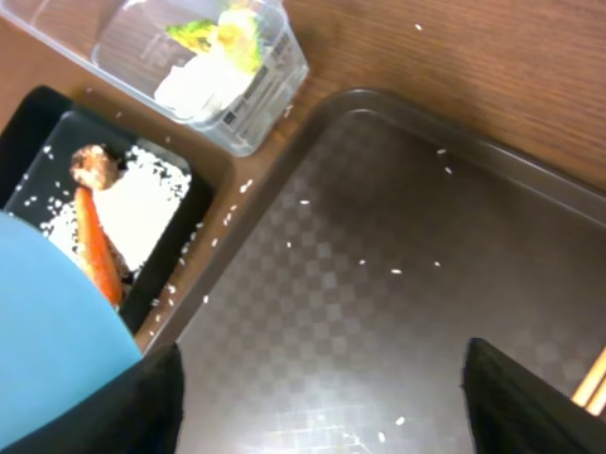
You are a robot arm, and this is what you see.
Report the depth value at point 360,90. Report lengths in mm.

Around 351 millimeters.

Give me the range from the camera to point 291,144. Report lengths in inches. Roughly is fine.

Around 14 inches.

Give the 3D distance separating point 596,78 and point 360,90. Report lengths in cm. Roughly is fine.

Around 18 centimeters.

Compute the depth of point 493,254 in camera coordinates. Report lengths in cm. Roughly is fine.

Around 28 centimeters.

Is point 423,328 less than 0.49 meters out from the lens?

Yes.

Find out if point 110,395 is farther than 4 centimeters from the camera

Yes.

